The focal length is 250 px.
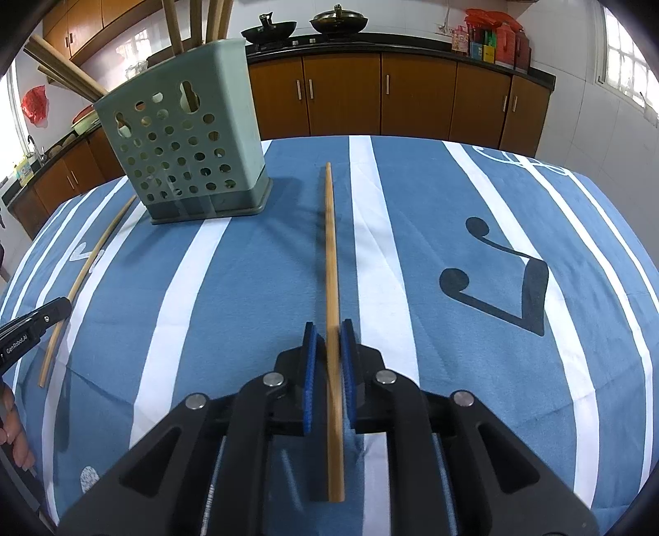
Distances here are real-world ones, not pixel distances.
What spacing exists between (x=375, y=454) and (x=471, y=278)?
0.394 feet

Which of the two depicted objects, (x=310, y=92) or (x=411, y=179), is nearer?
(x=411, y=179)

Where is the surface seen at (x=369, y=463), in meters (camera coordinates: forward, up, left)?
(0.087, -0.086, -0.018)

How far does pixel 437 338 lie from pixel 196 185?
0.21 m

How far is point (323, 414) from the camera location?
104 mm

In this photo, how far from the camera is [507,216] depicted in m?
0.19

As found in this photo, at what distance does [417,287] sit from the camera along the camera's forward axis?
14.7 centimetres

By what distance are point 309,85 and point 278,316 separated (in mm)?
1258

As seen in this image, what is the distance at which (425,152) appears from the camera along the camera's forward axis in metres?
0.27

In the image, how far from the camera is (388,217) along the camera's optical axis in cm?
19.0

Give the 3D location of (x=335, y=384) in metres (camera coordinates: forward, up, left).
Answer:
(0.107, -0.053, -0.003)

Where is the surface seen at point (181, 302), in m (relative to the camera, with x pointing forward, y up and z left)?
(0.149, -0.022, 0.099)

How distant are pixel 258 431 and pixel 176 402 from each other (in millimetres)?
88

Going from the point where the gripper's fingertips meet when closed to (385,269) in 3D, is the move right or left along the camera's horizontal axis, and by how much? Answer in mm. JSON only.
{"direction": "right", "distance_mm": 35}

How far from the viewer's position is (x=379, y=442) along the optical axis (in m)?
0.09

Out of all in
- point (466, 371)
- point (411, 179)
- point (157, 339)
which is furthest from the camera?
point (411, 179)

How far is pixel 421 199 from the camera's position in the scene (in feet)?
0.67

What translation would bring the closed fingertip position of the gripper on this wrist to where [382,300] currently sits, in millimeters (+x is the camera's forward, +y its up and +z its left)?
(13, 19, -30)

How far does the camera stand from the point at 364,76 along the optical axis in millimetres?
963

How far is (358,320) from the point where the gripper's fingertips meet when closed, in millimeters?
19

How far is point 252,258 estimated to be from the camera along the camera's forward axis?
0.17 meters

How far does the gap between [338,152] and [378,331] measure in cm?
21.8

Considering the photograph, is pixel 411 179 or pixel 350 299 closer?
pixel 350 299

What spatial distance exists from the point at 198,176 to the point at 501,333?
241 millimetres

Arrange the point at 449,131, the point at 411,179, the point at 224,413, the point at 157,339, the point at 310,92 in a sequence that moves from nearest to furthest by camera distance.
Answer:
the point at 224,413 → the point at 157,339 → the point at 411,179 → the point at 310,92 → the point at 449,131

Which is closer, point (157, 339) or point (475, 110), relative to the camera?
point (157, 339)

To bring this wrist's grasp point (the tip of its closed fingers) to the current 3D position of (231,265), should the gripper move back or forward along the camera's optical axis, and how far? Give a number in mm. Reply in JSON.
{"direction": "forward", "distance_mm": 38}
